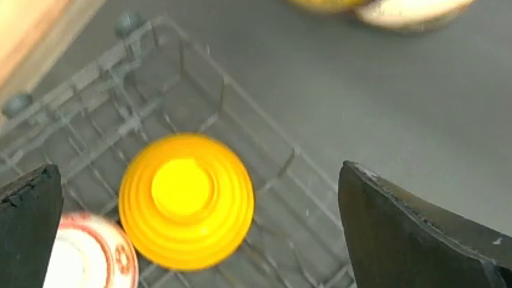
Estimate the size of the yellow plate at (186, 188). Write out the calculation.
Real span ≈ 12.2 cm
Edge pixels: (186, 134), (186, 270)
Apparent span = 270 - 134 = 136 px
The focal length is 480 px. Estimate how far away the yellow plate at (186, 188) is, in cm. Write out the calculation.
Distance from the camera = focal length × real span / apparent span = 480 × 12.2 / 136 = 43.1 cm
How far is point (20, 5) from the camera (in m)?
0.535
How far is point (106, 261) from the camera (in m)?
0.387
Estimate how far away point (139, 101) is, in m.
0.495
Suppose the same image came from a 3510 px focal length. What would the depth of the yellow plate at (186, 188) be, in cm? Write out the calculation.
Distance from the camera = focal length × real span / apparent span = 3510 × 12.2 / 136 = 314.9 cm
